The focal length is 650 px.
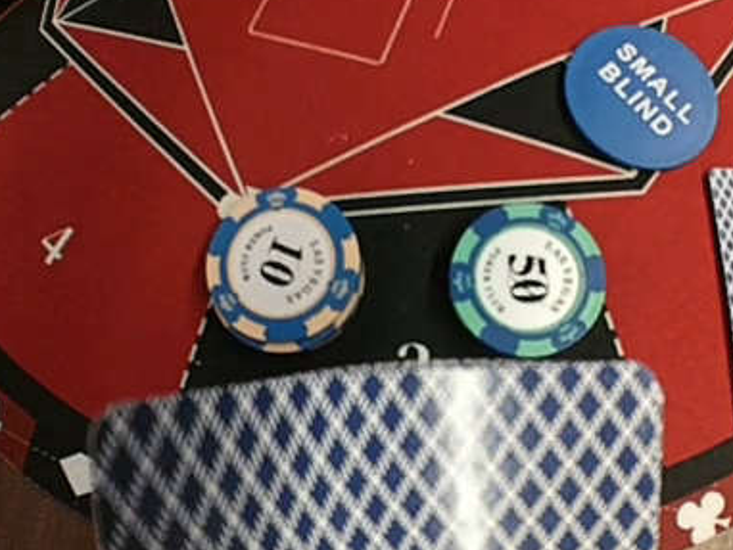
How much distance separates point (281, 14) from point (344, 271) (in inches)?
3.59

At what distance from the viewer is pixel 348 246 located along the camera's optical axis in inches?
6.33

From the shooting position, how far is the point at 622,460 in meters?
0.06

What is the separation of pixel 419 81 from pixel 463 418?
144 mm

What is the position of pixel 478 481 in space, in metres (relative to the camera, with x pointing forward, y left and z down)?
(0.057, -0.010, 0.019)

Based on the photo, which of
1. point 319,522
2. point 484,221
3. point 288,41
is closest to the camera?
point 319,522

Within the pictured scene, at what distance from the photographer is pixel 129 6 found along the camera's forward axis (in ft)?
0.66

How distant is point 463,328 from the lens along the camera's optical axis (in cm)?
16.7

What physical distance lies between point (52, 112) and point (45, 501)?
123 mm

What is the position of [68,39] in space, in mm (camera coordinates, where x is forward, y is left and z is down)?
(202, 107, -81)

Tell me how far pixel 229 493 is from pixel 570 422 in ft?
0.11

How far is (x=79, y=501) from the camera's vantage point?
0.550 feet

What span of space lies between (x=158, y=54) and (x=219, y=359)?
100mm

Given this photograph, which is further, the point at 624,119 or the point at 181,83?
the point at 181,83

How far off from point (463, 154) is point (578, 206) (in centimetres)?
3.5

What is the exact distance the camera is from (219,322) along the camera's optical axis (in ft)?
0.57

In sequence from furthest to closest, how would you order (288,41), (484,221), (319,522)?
(288,41) → (484,221) → (319,522)

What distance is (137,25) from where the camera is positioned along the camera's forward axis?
0.653 ft

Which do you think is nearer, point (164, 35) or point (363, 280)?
point (363, 280)

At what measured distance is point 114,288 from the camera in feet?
0.59

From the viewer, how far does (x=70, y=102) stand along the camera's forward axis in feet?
0.64

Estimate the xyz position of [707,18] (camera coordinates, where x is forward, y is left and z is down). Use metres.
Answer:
(0.179, -0.110, -0.085)

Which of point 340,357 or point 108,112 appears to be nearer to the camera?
point 340,357
